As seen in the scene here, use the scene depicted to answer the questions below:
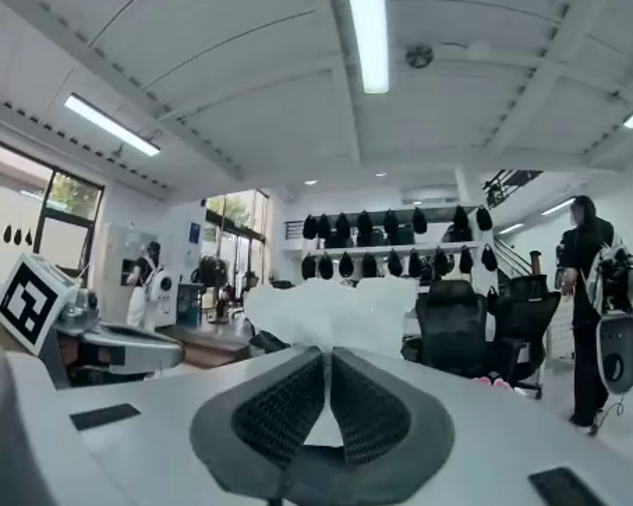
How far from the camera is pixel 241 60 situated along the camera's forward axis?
1.380 metres

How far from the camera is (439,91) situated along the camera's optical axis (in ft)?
5.181

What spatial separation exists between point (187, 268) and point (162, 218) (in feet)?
4.249

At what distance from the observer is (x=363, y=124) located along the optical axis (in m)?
2.223

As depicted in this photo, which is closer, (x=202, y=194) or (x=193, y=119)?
(x=193, y=119)

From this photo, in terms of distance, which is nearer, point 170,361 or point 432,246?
point 170,361

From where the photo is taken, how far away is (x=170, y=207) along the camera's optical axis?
13.552 feet

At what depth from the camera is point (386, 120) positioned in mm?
2116

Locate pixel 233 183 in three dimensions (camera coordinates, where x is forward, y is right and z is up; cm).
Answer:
(344.9, -144.3, 119.8)

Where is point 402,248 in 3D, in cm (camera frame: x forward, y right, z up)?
(197.5, 83.9, 3.9)

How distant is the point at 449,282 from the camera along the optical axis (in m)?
1.351

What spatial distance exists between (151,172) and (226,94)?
2510mm

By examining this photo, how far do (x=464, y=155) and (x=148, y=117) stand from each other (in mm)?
3917

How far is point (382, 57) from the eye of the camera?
3.487ft

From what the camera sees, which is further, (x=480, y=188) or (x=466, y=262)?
(x=480, y=188)

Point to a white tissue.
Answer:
(332,312)

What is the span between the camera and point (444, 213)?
2.043 meters

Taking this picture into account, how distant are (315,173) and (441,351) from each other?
107.43 inches
